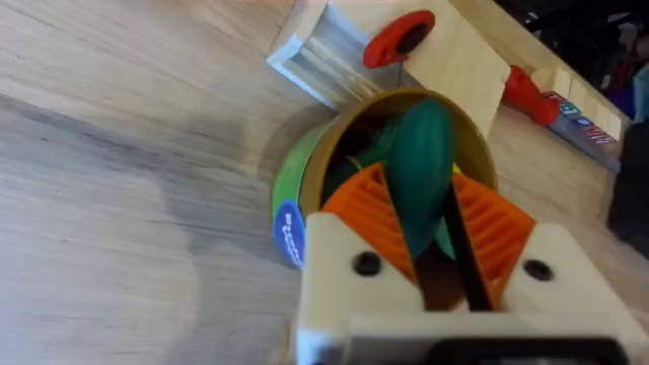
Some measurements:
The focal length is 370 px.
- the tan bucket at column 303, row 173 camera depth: 21.9 cm
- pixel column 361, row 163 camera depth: 23.8 cm
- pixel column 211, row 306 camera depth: 24.9 cm
